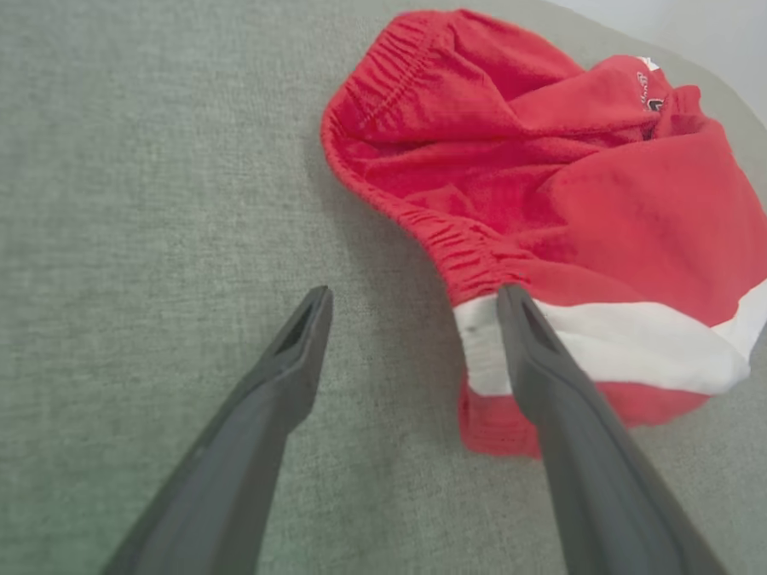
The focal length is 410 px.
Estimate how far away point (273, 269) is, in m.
0.131
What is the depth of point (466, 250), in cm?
12.0
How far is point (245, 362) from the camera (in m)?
0.117
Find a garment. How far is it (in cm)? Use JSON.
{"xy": [551, 169], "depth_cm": 17.7}
